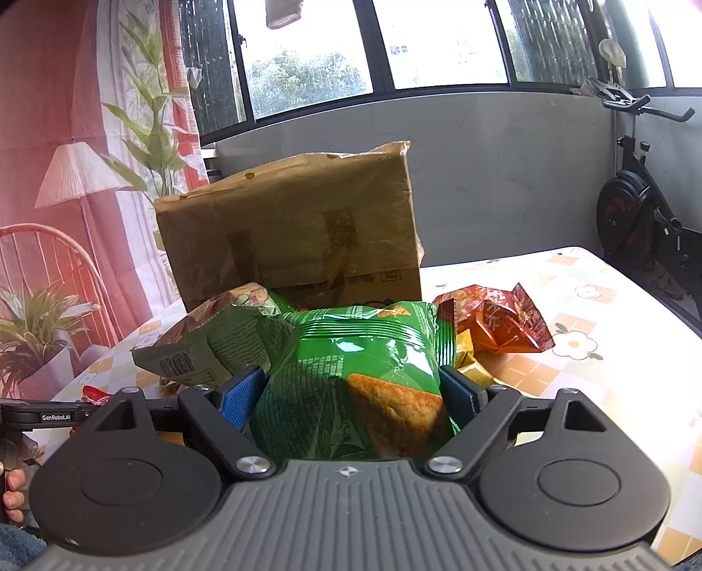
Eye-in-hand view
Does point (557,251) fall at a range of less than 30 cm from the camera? no
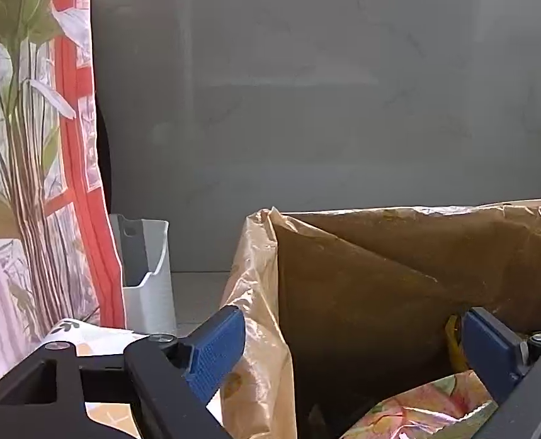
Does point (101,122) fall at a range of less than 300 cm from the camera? yes
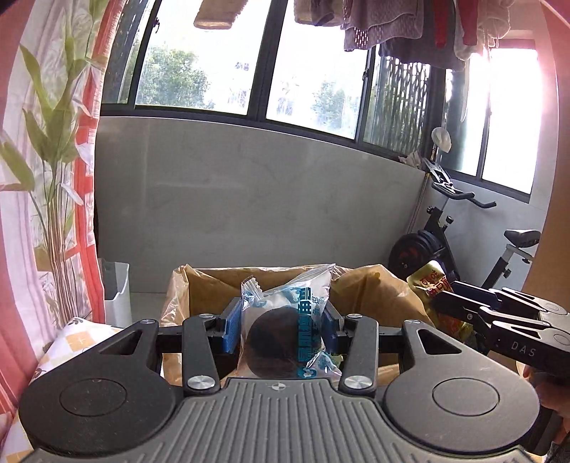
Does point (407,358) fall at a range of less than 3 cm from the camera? no
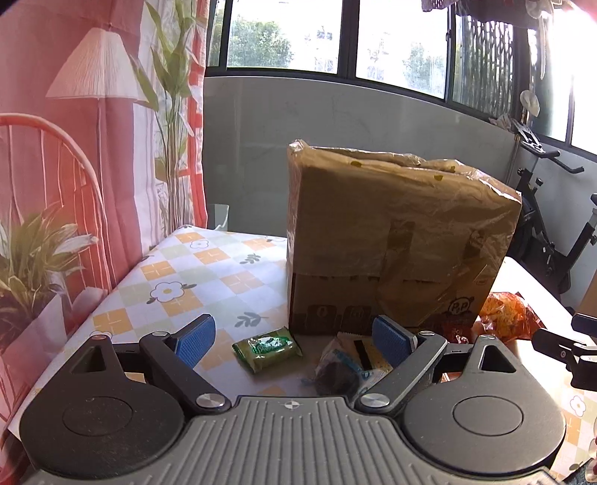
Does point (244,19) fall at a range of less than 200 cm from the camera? yes
